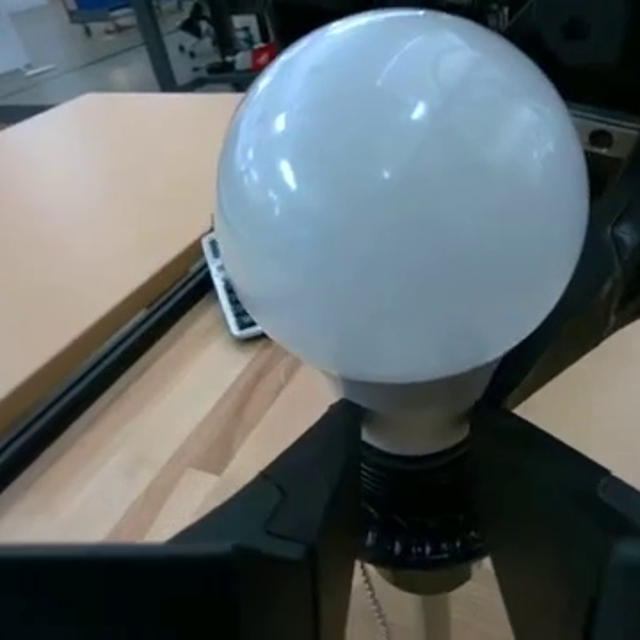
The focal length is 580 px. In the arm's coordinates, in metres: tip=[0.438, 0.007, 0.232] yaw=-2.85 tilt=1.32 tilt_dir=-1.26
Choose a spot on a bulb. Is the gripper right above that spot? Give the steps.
Bulb: pixel (404, 196)
Spot straight below the gripper: (419, 424)
Error right in the image ≈ 0.000 m
Error up in the image ≈ -0.010 m (measured parallel to the ground, though from here the point appears above the landing spot)
Image right, in the arm's axes = (cos(yaw), sin(yaw)) = (cos(-2.85), sin(-2.85)) = (-0.958, -0.287)
Image up, in the arm's axes = (-sin(yaw), cos(yaw)) = (0.287, -0.958)
Move = error right × image right + error up × image up = 0.000 × (-0.958, -0.287) + (-0.010) × (0.287, -0.958) = (-0.003, 0.010) m
New position = tip + move = (0.438, 0.007) + (-0.003, 0.010) = (0.435, 0.017) m
Length of the move = √((-0.003)² + 0.010²) = 0.010 m
Lined up (within 0.02 m)? 0.010 < 0.02, so yes
